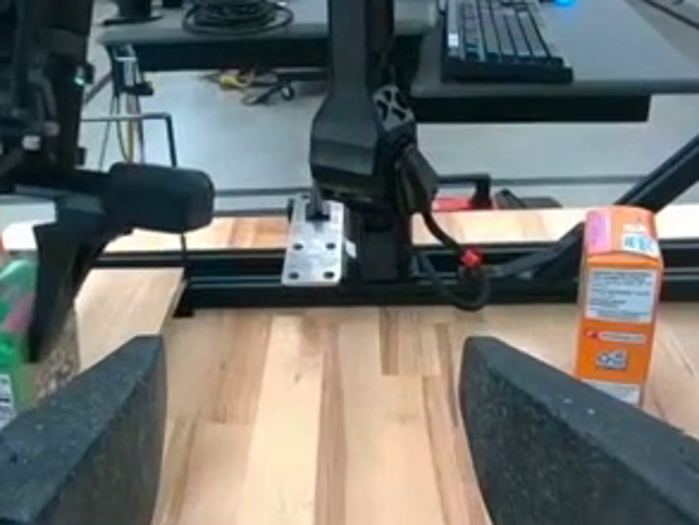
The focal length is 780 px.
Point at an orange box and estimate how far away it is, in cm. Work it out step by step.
Location: (623, 258)
Endpoints: (581, 301), (654, 308)
Apparent size = √((654 - 581)² + (308 - 301)²) = 73 px
Real size ≈ 4.2 cm
Depth = focal length · real size / apparent size = 780 · 4.2 / 73 = 44.9 cm
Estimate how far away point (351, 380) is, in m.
0.571
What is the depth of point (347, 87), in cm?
58.0
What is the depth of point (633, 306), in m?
0.464
